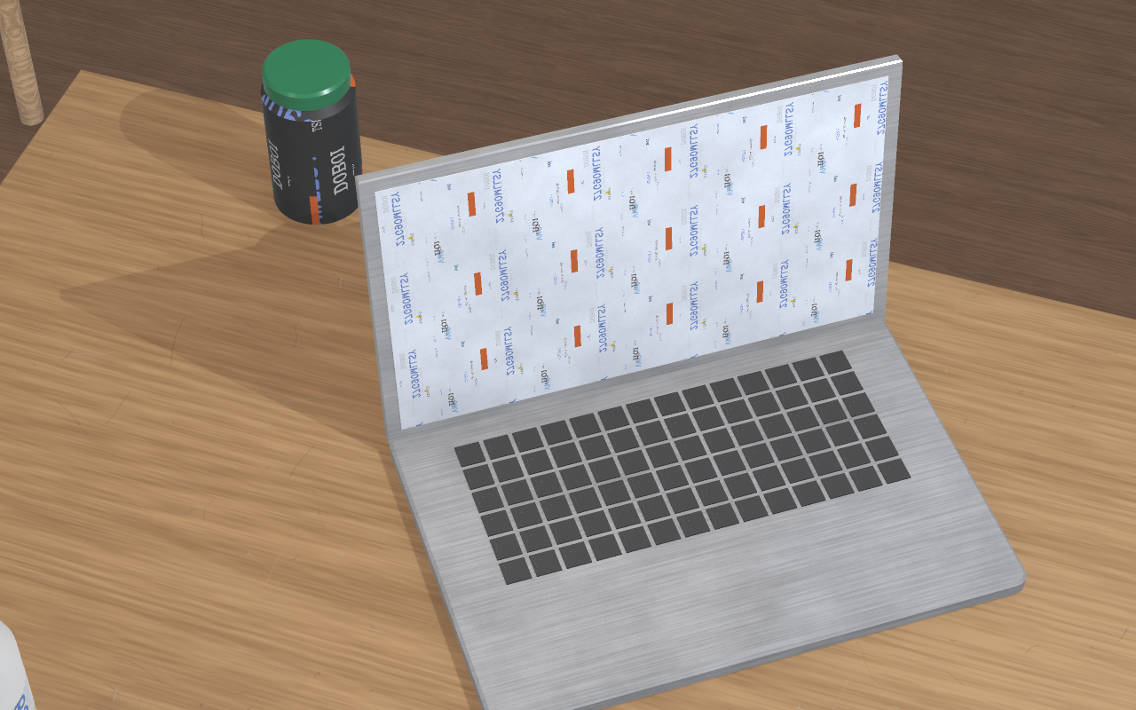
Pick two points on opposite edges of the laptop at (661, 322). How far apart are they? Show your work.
Physical size ~ 33.1 cm
Edge pixels: (612, 118), (745, 669)
Size in the image = sqrt((745 - 612)**2 + (669 - 118)**2) = 567 px
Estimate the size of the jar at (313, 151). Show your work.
Physical size ~ 12.9 cm
Edge pixels: (303, 40), (321, 224)
Size in the image = sqrt((321 - 303)**2 + (224 - 40)**2) = 185 px
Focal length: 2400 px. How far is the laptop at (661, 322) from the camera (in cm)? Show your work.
Depth = focal length * physical size / size in the image = 2400 * 33.1 / 567 = 140.1 cm
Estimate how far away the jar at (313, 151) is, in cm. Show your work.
Depth = focal length * physical size / size in the image = 2400 * 12.9 / 185 = 167.4 cm
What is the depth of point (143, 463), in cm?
151.3
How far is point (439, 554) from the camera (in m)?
1.452
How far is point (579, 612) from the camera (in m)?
1.423
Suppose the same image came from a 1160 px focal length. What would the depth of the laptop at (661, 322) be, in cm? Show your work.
Depth = focal length * physical size / size in the image = 1160 * 33.1 / 567 = 67.7 cm
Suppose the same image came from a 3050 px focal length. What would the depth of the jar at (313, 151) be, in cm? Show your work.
Depth = focal length * physical size / size in the image = 3050 * 12.9 / 185 = 212.7 cm
